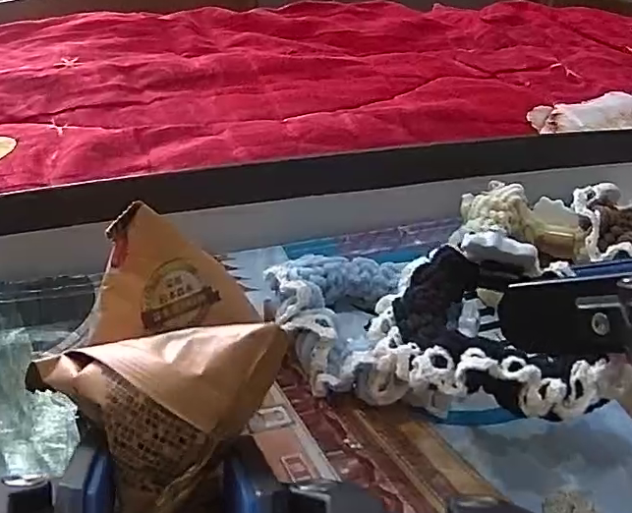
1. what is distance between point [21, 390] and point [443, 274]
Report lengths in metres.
Close to 0.123 m.
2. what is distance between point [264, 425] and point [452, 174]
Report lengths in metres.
Close to 0.135 m.
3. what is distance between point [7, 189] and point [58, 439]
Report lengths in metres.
Close to 0.170 m.
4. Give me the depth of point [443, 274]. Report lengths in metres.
Close to 0.203 m.
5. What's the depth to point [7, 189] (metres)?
It's 0.310 m away.
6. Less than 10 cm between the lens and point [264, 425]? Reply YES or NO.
NO
